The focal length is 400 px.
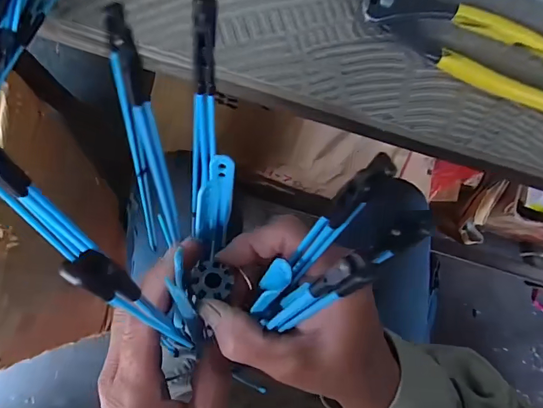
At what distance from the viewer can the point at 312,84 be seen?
0.277 m

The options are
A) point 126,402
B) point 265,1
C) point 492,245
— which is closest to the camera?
point 126,402

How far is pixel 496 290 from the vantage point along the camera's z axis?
1010mm

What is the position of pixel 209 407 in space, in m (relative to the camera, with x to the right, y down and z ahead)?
(-0.033, 0.107, 0.201)

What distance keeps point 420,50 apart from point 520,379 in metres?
1.040

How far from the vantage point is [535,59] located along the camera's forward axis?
11.64 inches

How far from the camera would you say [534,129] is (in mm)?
294

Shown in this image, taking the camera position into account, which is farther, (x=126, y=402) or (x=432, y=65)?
(x=432, y=65)

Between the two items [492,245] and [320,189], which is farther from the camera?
[492,245]

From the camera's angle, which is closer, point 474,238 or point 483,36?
point 483,36

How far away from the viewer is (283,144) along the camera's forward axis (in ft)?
2.834

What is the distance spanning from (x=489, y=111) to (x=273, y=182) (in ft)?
2.149

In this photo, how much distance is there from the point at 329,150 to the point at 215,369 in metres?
0.686

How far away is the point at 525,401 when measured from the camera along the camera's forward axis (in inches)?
39.05

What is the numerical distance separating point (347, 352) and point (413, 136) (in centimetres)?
16.2

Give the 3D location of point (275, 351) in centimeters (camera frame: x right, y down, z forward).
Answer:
(0.2, 7.1, 18.5)

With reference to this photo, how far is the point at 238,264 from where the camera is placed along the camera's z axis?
0.687 ft

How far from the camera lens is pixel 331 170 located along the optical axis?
87.0 centimetres

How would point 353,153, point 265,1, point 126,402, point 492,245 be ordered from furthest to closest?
point 492,245 > point 353,153 > point 265,1 > point 126,402

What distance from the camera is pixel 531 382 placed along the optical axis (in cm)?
100.4

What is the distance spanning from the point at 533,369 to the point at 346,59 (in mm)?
1092

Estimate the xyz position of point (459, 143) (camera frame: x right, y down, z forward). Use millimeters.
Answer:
(130, -40, 287)

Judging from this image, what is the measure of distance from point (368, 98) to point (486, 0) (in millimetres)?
110
